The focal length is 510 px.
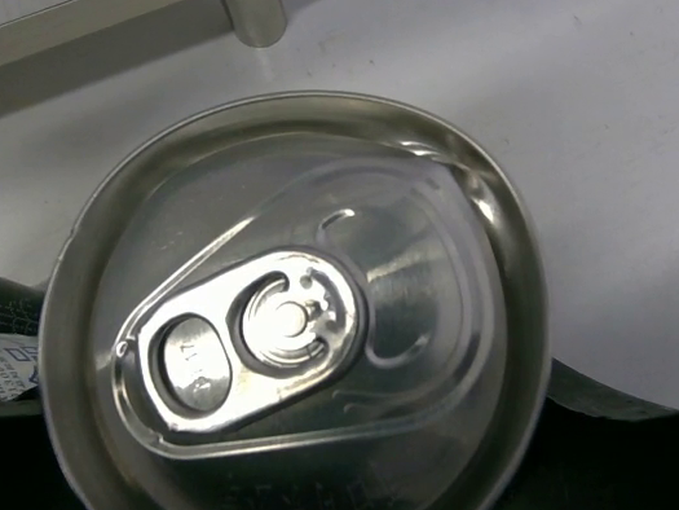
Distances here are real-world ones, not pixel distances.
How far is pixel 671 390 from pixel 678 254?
53 millimetres

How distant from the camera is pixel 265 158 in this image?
61mm

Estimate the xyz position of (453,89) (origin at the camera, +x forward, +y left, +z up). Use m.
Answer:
(0.217, -0.050, 0.072)

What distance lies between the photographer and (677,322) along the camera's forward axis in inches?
7.43

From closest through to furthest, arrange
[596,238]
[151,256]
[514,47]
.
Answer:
[151,256] → [596,238] → [514,47]

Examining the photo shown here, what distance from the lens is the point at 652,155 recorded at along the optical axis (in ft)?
0.667

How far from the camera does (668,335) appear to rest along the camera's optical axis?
18.8cm

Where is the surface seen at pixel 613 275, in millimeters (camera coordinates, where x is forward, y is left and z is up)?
(195, -108, -8)

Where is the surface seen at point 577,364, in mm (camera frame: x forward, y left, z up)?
(189, -90, -42)

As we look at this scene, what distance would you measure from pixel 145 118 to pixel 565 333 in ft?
0.650

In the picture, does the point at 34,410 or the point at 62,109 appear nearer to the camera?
the point at 34,410

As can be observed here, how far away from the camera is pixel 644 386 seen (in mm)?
185

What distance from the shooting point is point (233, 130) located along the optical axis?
0.062 meters

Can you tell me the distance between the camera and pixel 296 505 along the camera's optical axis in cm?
5.1

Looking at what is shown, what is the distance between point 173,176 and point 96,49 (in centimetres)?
21.6

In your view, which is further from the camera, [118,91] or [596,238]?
[118,91]

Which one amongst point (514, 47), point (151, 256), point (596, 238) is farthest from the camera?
point (514, 47)

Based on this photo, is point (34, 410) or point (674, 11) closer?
point (34, 410)

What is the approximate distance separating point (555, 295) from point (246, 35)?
17.0 centimetres

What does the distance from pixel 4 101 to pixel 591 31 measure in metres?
0.267

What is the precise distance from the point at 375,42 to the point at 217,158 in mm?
186

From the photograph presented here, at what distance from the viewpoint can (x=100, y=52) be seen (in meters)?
0.236

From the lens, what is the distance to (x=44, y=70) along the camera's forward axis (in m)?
0.236
